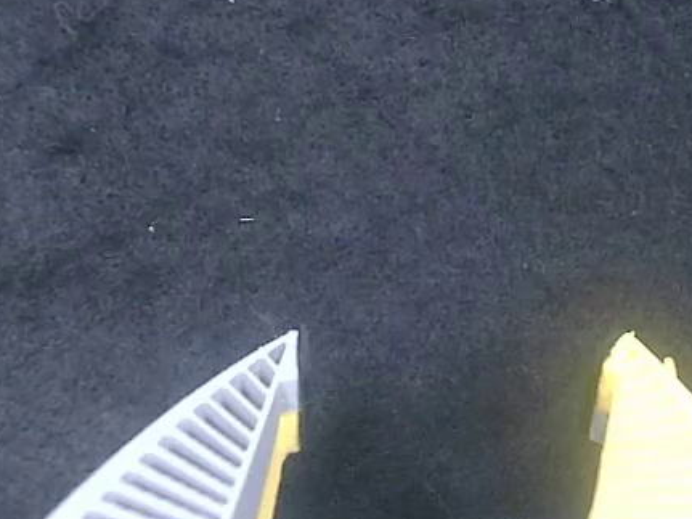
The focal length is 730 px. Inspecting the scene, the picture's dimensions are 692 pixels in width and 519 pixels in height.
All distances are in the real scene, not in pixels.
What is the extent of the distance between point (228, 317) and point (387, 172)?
0.162ft

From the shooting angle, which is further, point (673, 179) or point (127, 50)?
point (673, 179)

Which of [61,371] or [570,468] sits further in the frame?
[570,468]

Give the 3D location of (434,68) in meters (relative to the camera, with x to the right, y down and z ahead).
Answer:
(0.021, -0.047, 0.176)

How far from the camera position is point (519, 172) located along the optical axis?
0.582ft

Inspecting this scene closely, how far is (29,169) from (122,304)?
0.110 ft

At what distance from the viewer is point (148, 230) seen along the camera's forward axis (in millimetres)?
157

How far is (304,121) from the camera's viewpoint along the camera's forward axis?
0.550 ft

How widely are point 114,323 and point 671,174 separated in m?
0.141

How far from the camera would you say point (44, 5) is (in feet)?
0.520

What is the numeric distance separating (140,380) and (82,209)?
37 millimetres

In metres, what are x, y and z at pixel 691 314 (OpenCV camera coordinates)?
(0.088, 0.014, 0.182)

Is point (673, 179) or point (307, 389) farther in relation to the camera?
point (673, 179)

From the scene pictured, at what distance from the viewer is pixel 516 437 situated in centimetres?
16.8

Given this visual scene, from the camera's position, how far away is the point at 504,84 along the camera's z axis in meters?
0.180

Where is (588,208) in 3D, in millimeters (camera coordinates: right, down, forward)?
(61, -13, 180)

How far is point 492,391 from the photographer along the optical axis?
0.553 feet

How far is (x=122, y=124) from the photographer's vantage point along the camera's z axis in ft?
0.522

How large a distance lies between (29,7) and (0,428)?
87 millimetres

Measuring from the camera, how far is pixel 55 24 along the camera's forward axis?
0.159m

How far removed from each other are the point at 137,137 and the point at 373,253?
0.057 metres
